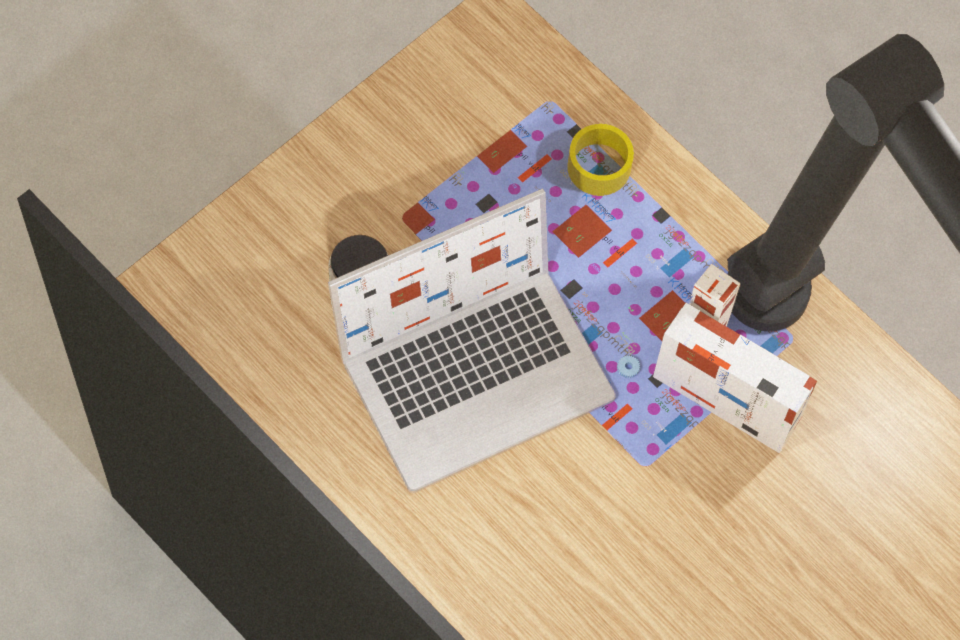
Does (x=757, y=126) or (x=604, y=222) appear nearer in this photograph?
(x=604, y=222)

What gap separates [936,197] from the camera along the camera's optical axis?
2707mm

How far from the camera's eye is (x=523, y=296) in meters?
3.337

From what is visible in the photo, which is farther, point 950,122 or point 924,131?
point 950,122

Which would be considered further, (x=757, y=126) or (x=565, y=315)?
(x=757, y=126)

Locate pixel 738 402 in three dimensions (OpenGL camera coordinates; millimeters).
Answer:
(349, -111, -3211)

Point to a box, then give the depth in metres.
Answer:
(733, 377), 3.155 metres

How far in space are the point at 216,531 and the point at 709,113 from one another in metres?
1.374

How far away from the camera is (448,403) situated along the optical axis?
3269mm

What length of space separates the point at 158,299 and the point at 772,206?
4.450 ft

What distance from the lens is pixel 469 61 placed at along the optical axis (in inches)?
137.92

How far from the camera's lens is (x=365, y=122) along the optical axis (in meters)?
3.456

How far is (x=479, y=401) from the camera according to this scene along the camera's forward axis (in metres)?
3.272

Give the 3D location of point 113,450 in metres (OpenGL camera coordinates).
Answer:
(-0.566, -0.202, -3.675)

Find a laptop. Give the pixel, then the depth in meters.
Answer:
[465, 344], 3.306 meters

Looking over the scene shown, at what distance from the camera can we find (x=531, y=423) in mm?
3262

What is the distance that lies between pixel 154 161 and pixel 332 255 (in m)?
1.108

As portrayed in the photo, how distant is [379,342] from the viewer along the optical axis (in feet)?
10.788

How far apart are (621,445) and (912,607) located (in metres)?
0.447
